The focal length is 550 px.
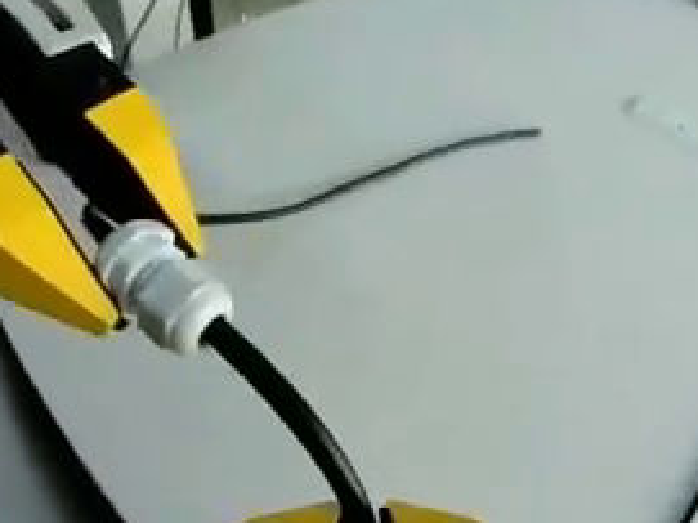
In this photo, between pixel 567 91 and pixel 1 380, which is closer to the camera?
pixel 1 380

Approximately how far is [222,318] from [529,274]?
28.4cm

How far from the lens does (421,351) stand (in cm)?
31.4

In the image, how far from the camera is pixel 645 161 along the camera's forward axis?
1.481 ft

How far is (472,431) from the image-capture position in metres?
0.277

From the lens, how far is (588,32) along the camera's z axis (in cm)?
66.4

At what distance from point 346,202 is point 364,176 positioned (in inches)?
1.34

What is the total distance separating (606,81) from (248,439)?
0.543 metres

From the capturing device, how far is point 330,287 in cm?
34.6

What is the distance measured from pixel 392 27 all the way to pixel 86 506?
1.994ft

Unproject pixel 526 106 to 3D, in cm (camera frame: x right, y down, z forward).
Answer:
(17.7, -15.3, 50.8)

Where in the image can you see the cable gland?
(155, 289)

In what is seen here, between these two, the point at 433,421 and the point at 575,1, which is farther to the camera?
the point at 575,1

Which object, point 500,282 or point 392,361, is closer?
point 392,361

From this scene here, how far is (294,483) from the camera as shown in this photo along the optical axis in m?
0.258

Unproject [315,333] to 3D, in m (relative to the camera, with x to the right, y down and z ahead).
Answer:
(-0.020, 0.043, 0.322)

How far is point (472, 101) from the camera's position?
51.0cm

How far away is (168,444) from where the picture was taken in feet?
0.884
